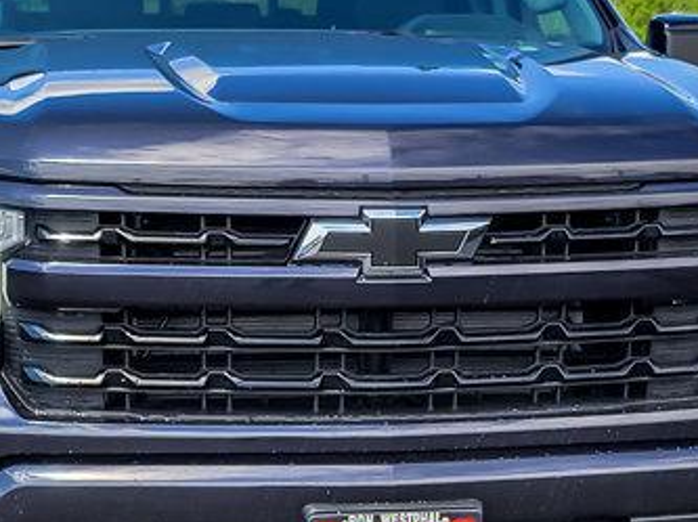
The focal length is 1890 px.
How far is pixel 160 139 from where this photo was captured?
3.38m

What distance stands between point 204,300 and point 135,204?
21 cm

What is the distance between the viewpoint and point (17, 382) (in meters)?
3.40

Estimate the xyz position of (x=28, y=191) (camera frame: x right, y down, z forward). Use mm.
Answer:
(-572, -123, 3363)

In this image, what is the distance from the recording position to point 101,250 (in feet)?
11.1

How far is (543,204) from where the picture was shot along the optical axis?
345 cm

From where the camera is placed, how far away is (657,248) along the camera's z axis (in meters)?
3.55

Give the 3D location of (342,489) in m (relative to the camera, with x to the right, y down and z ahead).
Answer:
(-0.01, 0.41, 3.36)

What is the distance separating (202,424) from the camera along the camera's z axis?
340 centimetres

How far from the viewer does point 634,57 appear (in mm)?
4483

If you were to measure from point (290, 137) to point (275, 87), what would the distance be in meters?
0.27

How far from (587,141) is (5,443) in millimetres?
1200

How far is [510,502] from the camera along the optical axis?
342 cm

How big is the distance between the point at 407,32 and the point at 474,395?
63.4 inches

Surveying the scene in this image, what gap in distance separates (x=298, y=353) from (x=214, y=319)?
0.54 feet

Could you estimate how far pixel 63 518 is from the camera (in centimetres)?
334

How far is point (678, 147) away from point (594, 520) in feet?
2.36

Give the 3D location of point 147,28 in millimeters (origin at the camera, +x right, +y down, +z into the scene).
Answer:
(-507, -586, 4764)
